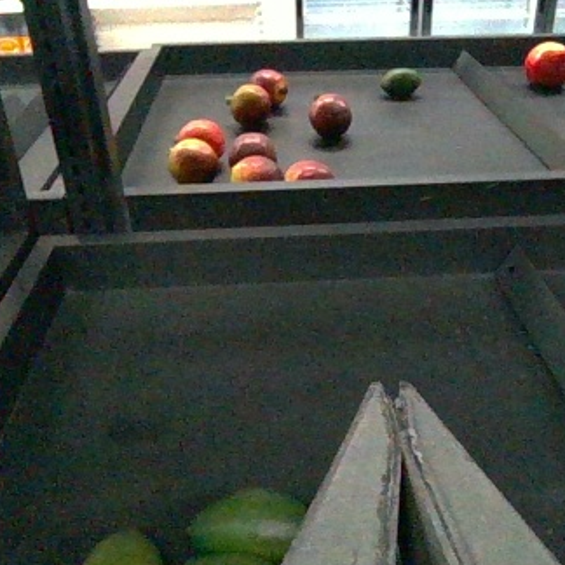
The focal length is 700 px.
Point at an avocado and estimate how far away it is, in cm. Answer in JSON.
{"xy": [257, 522], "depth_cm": 52.3}
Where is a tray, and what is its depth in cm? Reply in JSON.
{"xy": [129, 368], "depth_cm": 74.5}
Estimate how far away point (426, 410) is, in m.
0.088
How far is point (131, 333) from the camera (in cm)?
79.7
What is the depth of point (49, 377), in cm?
73.2
